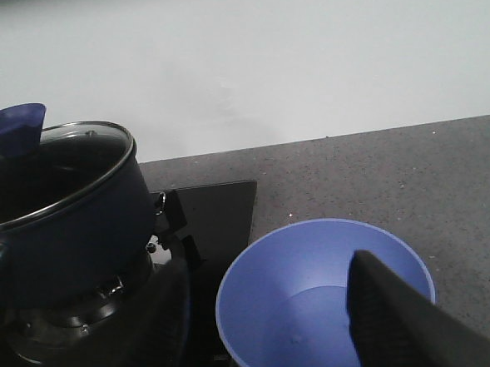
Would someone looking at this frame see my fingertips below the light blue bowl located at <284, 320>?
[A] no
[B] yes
A
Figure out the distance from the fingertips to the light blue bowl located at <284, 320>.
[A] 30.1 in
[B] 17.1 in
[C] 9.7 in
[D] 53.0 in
C
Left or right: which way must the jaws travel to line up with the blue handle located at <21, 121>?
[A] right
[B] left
B
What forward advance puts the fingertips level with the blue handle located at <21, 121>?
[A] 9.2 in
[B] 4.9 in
A
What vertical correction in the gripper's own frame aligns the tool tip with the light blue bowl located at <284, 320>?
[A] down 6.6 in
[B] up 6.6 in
A
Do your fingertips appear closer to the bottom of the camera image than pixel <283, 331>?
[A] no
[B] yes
A
